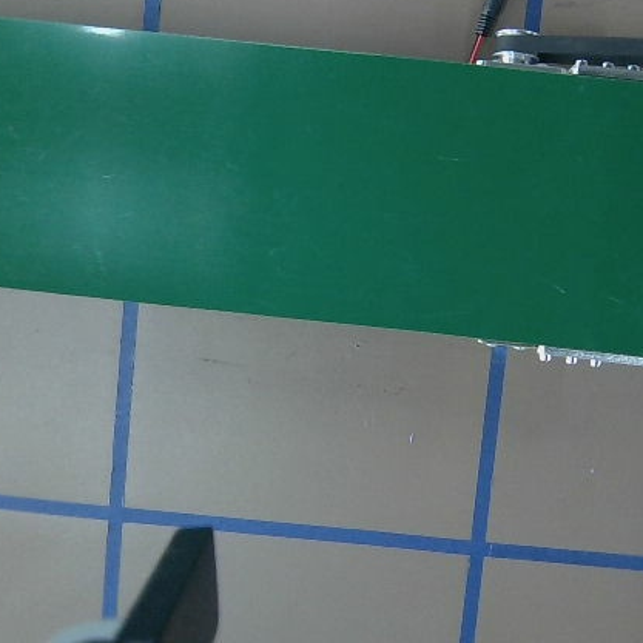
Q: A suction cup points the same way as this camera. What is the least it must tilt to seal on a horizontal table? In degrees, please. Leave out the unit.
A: 10
